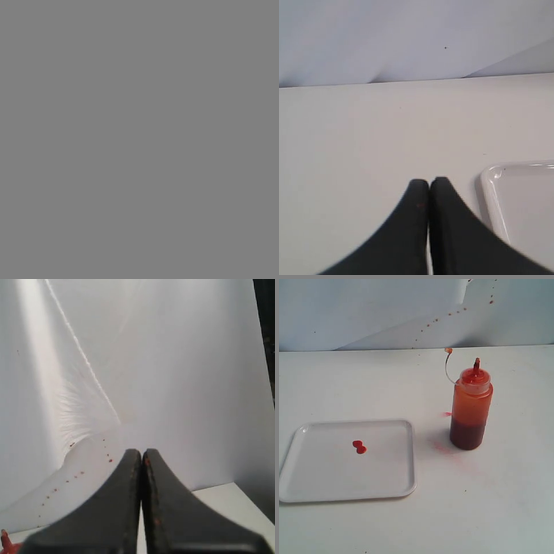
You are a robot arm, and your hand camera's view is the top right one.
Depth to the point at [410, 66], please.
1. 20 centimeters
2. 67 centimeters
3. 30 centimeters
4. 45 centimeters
2.
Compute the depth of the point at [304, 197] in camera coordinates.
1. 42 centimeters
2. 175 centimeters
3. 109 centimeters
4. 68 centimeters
1.
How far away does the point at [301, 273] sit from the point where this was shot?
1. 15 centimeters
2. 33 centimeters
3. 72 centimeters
2.
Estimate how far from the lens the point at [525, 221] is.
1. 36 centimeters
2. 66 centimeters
1.
